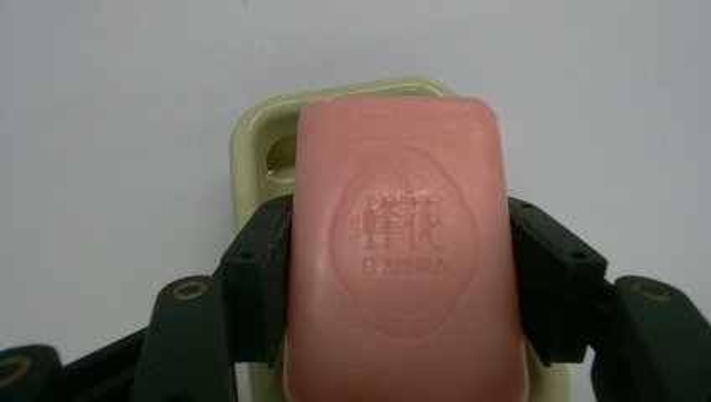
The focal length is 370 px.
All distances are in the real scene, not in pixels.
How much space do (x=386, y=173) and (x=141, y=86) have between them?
152mm

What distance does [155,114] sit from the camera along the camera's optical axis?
165 mm

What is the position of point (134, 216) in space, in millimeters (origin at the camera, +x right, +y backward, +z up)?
(-89, -147, -6)

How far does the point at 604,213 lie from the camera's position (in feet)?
0.492

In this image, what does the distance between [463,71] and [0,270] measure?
8.33 inches

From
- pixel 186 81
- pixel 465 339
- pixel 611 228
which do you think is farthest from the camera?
pixel 186 81

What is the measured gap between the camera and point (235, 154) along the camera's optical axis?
12.2 centimetres

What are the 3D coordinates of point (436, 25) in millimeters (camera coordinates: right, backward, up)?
(42, -187, 91)

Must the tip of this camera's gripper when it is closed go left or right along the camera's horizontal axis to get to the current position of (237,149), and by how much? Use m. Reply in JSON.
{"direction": "left", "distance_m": 0.050}

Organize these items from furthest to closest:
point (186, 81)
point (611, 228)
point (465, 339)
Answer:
point (186, 81) > point (611, 228) > point (465, 339)

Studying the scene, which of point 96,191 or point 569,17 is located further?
point 569,17

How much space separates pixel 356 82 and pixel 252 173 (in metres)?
0.078

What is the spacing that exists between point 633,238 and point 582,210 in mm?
22

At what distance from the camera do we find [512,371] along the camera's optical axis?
0.069 metres

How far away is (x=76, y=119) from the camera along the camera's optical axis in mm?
163

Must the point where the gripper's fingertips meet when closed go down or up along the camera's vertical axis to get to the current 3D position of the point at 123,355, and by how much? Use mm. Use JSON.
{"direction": "down", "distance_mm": 19}

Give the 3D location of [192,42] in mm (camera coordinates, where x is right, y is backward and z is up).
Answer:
(-82, -181, 80)

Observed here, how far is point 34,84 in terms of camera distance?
6.71 inches

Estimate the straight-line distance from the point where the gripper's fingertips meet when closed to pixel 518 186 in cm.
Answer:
7.3

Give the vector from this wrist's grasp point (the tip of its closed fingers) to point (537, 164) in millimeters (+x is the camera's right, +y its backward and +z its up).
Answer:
(70, -44, 23)

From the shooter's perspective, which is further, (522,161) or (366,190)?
(522,161)

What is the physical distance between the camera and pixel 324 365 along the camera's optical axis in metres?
0.067

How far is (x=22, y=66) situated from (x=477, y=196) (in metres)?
0.220

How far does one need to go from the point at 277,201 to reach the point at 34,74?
0.556 feet

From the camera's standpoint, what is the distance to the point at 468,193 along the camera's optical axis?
7.5 cm

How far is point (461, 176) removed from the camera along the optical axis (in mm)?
76
